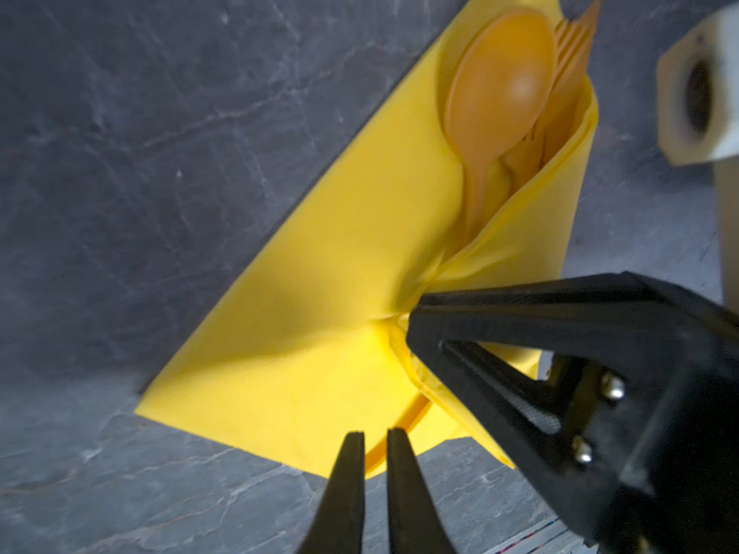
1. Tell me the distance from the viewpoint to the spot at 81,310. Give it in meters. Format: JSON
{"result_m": 0.088}
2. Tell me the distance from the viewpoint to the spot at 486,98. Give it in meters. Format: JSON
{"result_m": 0.107}
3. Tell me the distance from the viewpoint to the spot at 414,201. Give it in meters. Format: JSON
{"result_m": 0.120}
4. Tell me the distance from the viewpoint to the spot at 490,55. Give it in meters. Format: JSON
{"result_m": 0.100}
